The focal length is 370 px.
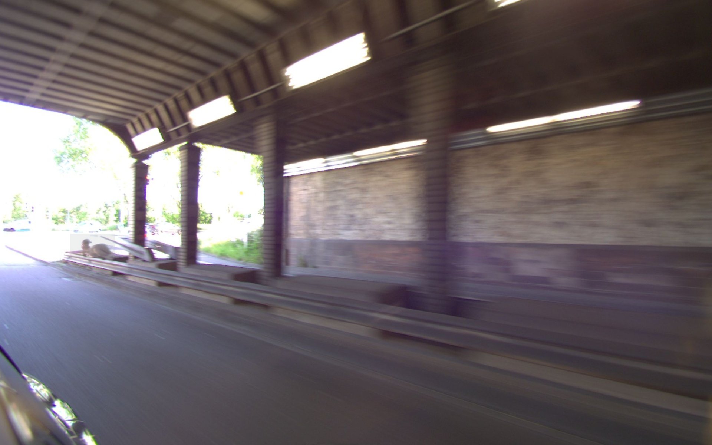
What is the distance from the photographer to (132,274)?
10166 millimetres

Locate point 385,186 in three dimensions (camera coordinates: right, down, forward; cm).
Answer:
(119, -118, 1279)

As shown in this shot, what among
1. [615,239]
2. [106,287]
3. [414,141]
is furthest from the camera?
[106,287]

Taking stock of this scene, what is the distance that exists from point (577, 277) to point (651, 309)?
1528 mm

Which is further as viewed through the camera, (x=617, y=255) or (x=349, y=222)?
(x=349, y=222)

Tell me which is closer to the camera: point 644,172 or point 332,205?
point 644,172

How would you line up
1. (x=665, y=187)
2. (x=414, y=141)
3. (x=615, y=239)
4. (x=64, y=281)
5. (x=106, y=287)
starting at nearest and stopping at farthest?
(x=414, y=141)
(x=665, y=187)
(x=615, y=239)
(x=106, y=287)
(x=64, y=281)

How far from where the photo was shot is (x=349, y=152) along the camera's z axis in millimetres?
13794

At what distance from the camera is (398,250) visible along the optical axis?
40.0 ft

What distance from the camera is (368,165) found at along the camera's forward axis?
13043 mm

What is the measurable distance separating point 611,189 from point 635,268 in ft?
5.86

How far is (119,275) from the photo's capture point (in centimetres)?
1067

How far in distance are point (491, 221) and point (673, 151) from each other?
409 centimetres

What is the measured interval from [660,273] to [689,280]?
48 cm

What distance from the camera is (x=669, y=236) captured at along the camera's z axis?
784 cm

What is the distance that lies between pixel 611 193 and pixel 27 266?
22.1m

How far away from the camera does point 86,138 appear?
223 ft

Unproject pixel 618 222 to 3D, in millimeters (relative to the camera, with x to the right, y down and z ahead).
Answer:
(6106, 25, 8418)

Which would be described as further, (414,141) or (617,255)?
(617,255)

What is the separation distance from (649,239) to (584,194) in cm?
156

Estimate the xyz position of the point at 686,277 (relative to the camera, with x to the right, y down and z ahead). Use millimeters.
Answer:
(6859, 1112, 7558)

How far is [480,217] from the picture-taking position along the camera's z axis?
1058cm

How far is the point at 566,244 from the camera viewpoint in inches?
359
